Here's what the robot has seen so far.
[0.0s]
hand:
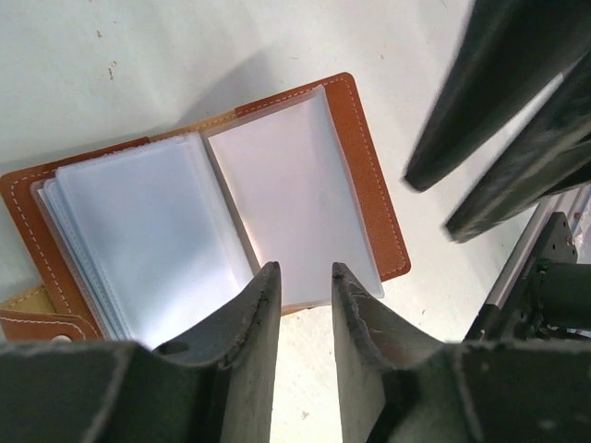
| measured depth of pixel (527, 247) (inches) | 15.2 |
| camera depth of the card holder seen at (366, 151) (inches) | 7.4 |
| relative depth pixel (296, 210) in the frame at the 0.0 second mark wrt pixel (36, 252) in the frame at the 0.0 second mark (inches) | 1.3 |
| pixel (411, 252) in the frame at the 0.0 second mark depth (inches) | 11.1 |
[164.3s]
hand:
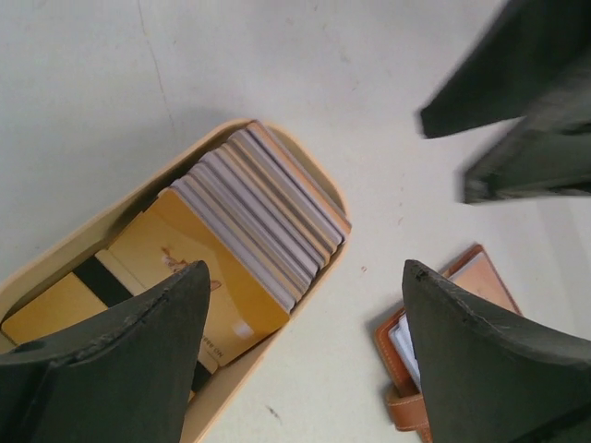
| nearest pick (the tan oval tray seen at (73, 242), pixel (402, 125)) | tan oval tray seen at (73, 242) |
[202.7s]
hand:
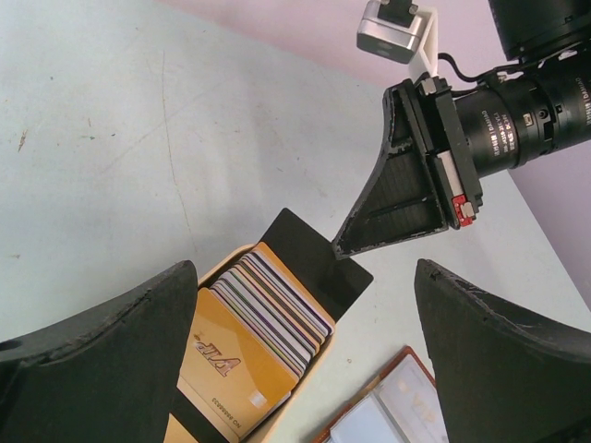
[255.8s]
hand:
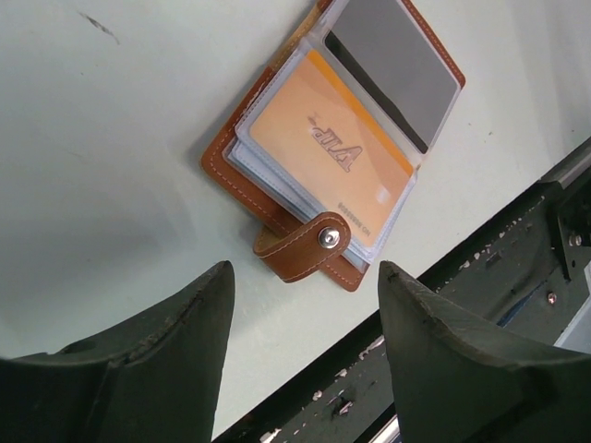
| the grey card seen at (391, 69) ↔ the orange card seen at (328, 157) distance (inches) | 2.5 |
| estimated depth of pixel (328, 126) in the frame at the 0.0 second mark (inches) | 6.7 |
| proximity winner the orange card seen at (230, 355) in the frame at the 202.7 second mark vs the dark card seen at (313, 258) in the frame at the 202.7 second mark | orange card |
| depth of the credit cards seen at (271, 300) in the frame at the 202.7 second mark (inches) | 11.3 |
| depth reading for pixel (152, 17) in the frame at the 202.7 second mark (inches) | 18.8 |
